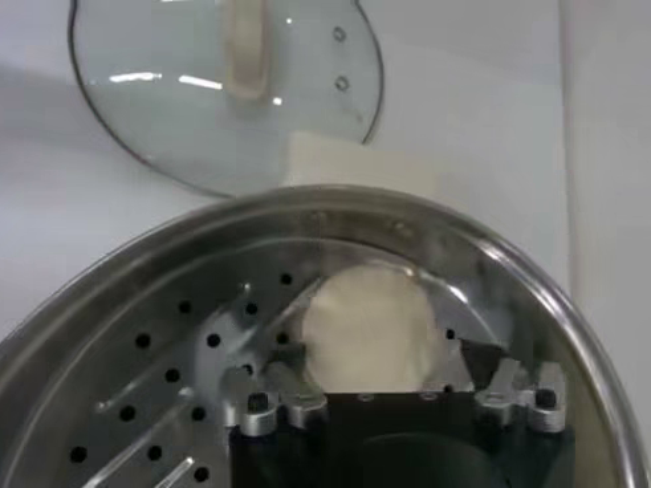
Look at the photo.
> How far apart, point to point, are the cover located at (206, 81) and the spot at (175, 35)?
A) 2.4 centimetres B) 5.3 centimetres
B
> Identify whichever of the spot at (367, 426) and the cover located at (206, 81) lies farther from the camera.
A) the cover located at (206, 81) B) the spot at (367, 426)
A
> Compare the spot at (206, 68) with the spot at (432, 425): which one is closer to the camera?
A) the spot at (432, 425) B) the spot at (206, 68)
A
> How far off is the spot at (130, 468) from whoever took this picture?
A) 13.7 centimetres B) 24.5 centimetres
B
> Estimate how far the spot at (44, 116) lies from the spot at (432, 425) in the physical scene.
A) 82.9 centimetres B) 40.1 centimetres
B
